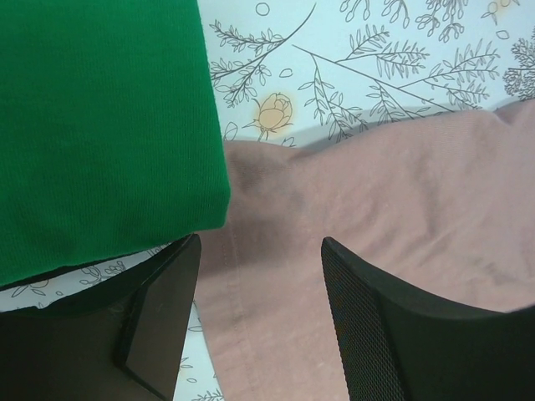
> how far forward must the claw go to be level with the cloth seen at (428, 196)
Around 4 cm forward.
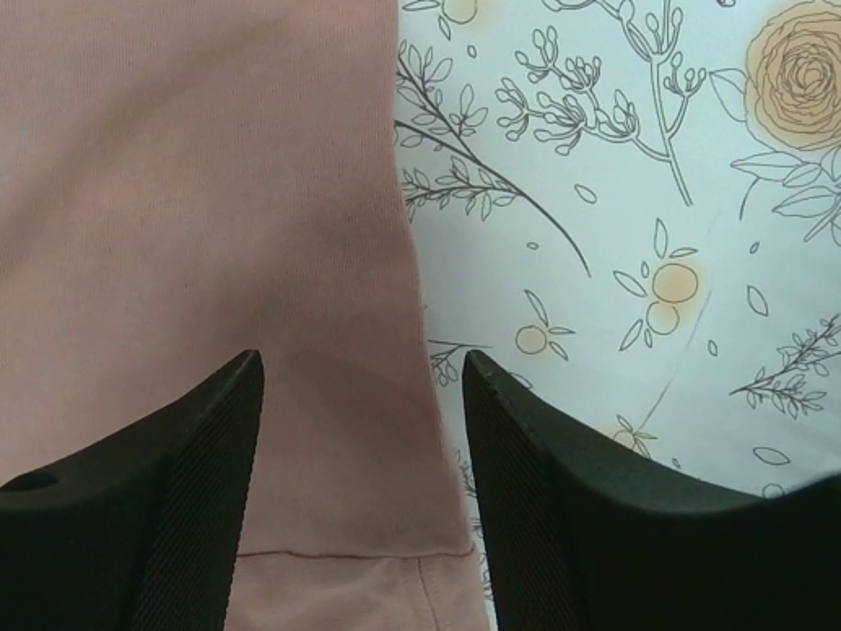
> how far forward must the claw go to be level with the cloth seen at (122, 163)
Around 5 cm forward.
